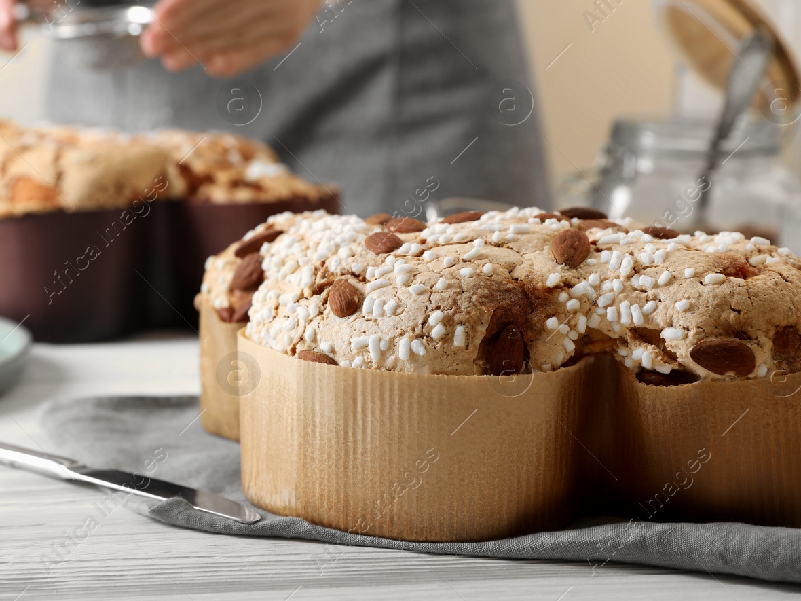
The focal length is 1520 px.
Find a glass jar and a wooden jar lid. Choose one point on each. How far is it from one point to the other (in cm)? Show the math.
Glass jar: at (680, 180), depth ≈ 82.3 cm
Wooden jar lid: at (719, 34), depth ≈ 84.6 cm
Gap across the image ≈ 8.7 cm
Depth gap = 84.6 − 82.3 = 2.3 cm
Distance = √(gap across the image² + depth gap²) = √(8.7² + 2.3²) = 9.0 cm
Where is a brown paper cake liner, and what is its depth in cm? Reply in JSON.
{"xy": [546, 450], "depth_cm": 52.6}
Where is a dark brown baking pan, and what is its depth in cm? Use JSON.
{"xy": [47, 271], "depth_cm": 79.2}
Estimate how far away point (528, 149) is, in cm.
105.2
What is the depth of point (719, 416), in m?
0.519
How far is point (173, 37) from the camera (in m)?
0.841
